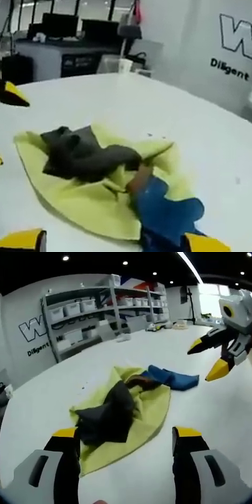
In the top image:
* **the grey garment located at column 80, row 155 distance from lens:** 0.27 m.
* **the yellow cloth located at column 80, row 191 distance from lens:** 0.25 m.
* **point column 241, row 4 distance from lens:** 1.83 m.
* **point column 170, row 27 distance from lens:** 2.25 m.
